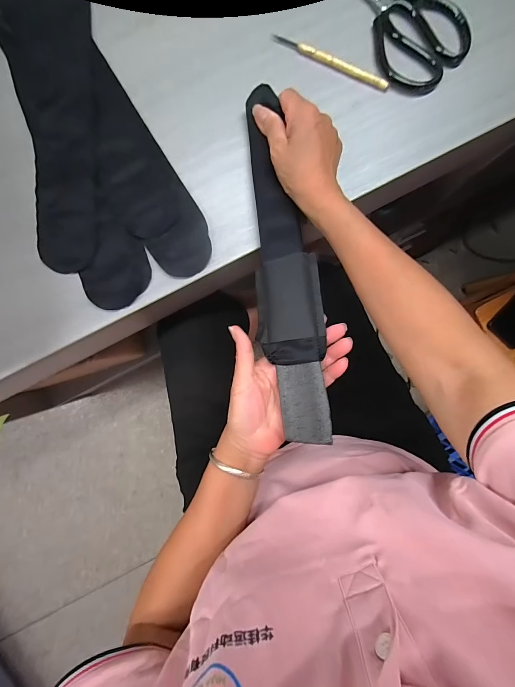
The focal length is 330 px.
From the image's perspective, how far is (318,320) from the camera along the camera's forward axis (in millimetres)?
345

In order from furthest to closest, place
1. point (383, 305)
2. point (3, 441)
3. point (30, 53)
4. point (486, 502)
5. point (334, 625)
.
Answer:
point (3, 441) → point (30, 53) → point (383, 305) → point (486, 502) → point (334, 625)

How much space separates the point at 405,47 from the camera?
1.246 ft

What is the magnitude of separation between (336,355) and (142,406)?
908mm

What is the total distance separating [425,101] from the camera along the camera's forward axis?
38.6 centimetres

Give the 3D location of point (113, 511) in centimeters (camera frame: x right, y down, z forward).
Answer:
(-47.7, 55.8, 108.7)

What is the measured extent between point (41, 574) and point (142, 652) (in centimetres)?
117.6

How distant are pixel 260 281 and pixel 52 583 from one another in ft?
4.326

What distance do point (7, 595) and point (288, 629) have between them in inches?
54.65

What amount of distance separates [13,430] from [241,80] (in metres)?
1.186

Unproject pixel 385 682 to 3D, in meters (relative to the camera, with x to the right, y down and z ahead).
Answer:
(0.057, 0.152, 0.147)

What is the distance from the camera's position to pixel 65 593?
1.082 m

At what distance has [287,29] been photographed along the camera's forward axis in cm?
38.8

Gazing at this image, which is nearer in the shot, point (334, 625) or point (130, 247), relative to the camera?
point (334, 625)

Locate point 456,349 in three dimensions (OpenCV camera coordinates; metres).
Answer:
(0.169, 0.005, 0.279)

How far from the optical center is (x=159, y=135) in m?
0.380

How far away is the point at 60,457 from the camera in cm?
109.7

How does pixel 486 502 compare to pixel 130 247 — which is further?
pixel 130 247

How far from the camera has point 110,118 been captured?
37.1 centimetres

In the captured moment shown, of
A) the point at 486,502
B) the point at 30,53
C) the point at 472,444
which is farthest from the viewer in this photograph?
the point at 30,53

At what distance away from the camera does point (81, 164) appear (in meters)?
0.368

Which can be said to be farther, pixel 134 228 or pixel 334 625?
pixel 134 228

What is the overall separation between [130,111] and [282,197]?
20.2 cm
